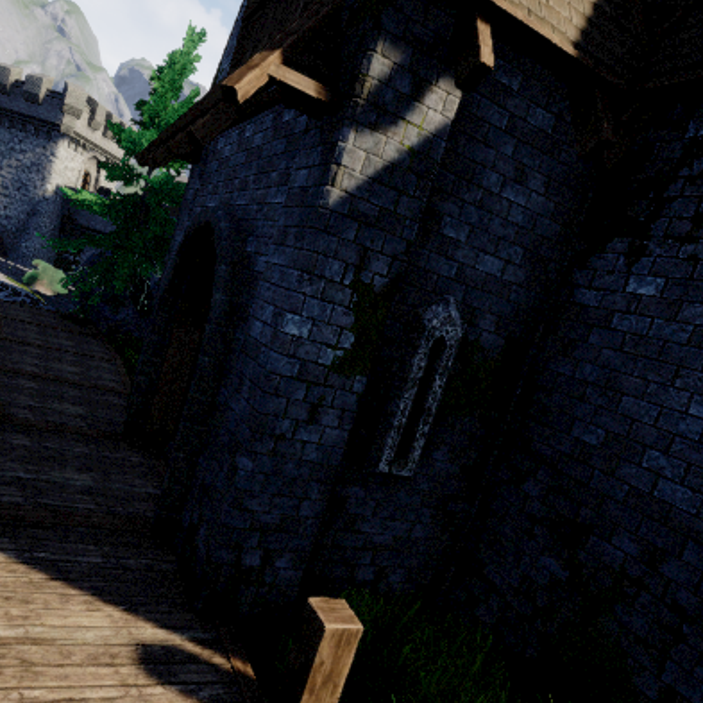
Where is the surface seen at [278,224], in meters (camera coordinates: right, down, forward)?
(-0.75, -1.25, 5.69)

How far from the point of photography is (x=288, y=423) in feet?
17.0

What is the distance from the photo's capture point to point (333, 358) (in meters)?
5.25

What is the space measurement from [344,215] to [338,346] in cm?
115

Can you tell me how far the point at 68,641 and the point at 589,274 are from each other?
597cm

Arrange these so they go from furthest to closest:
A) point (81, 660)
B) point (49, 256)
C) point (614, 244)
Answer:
1. point (49, 256)
2. point (614, 244)
3. point (81, 660)

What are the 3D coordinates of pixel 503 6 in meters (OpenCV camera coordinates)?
(1.20, -2.77, 4.85)

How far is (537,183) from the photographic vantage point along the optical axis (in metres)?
6.15

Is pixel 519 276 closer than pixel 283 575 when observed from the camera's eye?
No

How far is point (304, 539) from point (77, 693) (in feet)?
7.64

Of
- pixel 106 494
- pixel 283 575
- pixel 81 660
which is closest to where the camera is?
pixel 81 660

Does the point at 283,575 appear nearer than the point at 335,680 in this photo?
No

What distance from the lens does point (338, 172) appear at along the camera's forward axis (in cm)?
490

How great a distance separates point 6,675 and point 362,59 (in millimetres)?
5443

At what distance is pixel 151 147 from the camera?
9.63m

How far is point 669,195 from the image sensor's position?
18.7 ft

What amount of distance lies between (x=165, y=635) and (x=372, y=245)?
3889mm

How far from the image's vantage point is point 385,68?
193 inches

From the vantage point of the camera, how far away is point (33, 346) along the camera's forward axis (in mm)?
13253

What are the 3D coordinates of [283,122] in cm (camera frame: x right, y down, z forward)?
(-78, -254, 644)

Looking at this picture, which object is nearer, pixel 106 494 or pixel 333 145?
pixel 333 145

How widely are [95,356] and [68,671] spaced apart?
443 inches

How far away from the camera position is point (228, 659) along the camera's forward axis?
477cm
